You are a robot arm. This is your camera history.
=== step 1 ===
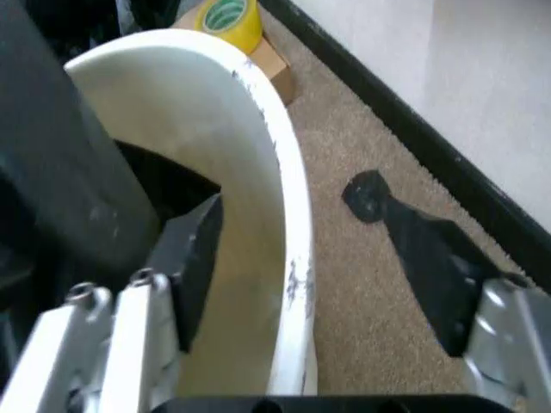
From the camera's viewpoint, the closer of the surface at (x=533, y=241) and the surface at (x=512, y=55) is the surface at (x=512, y=55).
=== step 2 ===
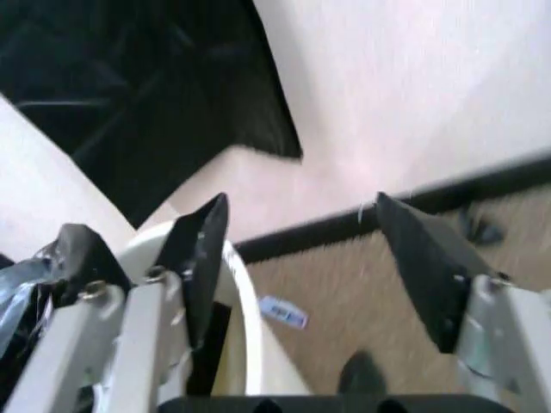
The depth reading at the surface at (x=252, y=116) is 0.326 meters.
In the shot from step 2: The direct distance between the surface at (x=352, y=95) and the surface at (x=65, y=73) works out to 0.330 meters.
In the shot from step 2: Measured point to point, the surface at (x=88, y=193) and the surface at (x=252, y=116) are 0.360 meters apart.
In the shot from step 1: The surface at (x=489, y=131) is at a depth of 0.291 meters.
